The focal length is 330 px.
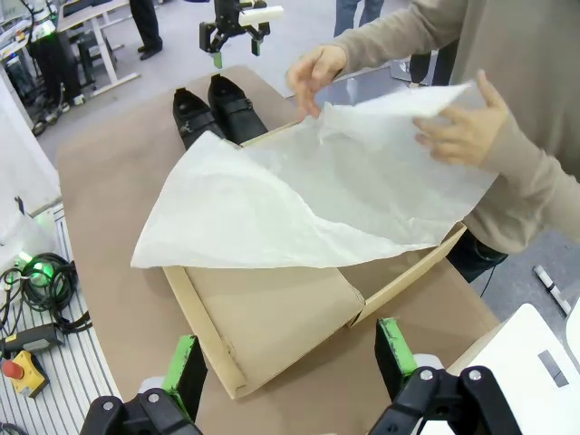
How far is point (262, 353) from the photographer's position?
0.463 metres

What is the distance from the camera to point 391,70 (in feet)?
7.049

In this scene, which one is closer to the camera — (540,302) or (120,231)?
(120,231)

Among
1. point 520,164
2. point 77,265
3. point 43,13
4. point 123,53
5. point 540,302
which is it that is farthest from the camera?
point 123,53

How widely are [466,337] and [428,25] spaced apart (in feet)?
1.635

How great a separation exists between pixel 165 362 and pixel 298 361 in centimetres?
21.2

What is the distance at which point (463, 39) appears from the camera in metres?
0.395

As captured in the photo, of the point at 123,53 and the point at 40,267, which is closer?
the point at 40,267

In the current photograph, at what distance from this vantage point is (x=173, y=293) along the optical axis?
532 millimetres

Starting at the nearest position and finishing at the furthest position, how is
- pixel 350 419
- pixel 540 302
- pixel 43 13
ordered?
pixel 350 419
pixel 540 302
pixel 43 13

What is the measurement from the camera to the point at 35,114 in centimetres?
217.0

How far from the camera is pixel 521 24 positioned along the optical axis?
0.281 m

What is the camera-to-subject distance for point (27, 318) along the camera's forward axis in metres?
0.629

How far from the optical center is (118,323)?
0.514 meters

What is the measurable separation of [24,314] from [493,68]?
1.086 meters

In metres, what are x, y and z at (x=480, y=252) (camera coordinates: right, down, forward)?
(0.378, 0.047, 0.561)

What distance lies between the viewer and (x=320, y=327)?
45.2 centimetres

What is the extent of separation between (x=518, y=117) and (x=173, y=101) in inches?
29.05

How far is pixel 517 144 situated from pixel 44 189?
186.1 cm

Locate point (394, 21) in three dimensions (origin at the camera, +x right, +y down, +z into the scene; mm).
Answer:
(173, -326, 431)

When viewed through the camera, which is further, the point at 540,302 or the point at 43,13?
the point at 43,13

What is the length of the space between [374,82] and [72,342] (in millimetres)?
2235

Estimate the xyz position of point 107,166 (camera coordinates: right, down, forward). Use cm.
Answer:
(-44.4, -15.4, 73.5)
